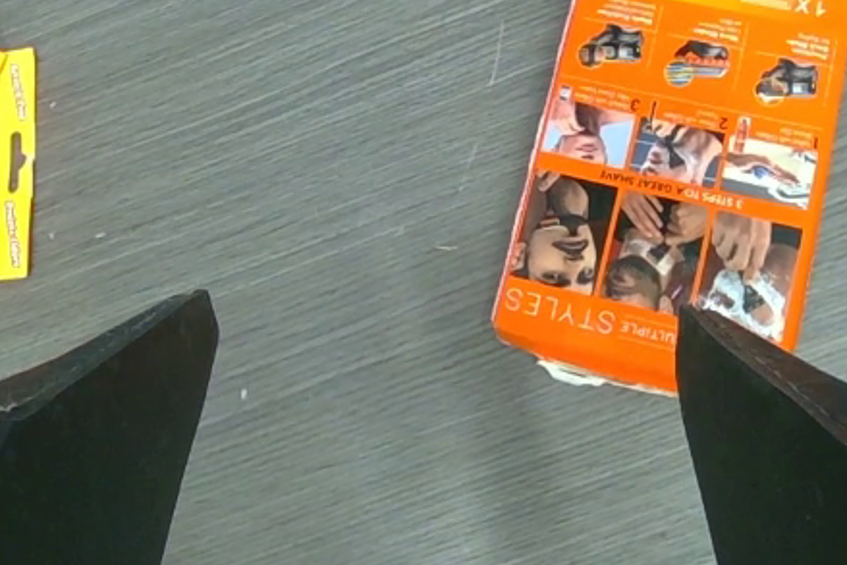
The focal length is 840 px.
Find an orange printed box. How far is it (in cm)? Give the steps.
Position in the image: (682, 157)
Endpoints: (542, 122), (824, 174)
Span in the image = sqrt((824 - 542)**2 + (174 - 122)**2) = 287 px
True span ~ 10.0 cm
Depth = focal length * true span / span in the image = 840 * 10.0 / 287 = 29.3 cm
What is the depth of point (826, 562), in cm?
8.9
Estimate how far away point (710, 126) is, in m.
0.295
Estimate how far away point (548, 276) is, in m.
0.292
